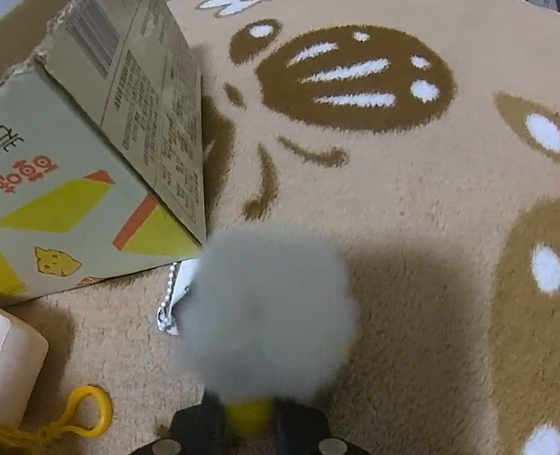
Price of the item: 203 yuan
Input: Estimate the camera's range to point (267, 160). (in cm)
Output: 17.4 cm
Input: Point (382, 208) — depth in cm?
Output: 14.7 cm
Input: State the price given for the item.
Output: The item's price is 203 yuan.
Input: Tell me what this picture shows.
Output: A gripper holds a blurry, fluffy grey object above a tan and brown patterned rug, with a printed box, a white object and a yellow loop nearby.
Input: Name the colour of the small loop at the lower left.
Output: The loop is yellow.
Input: What is the depth value of point (285, 448) in cm?
Output: 7.2 cm
Input: which one closer to camera, point (284, 195) or the tan patterned rug at (478, 254)?
Output: the tan patterned rug at (478, 254)
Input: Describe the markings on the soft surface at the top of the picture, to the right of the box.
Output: It has dark brown rounded shapes with white streaks and spots on a tan background.
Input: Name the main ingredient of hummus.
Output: Chickpeas
